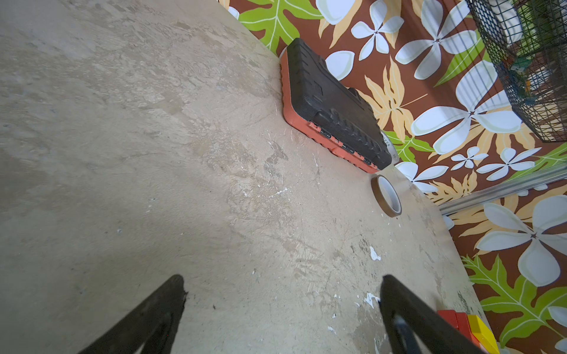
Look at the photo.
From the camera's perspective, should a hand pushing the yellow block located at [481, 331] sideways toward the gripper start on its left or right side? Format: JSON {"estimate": "right"}
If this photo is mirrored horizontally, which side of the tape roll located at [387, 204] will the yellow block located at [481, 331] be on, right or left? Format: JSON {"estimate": "left"}
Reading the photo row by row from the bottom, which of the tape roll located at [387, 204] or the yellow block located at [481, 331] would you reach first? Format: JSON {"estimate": "the yellow block"}
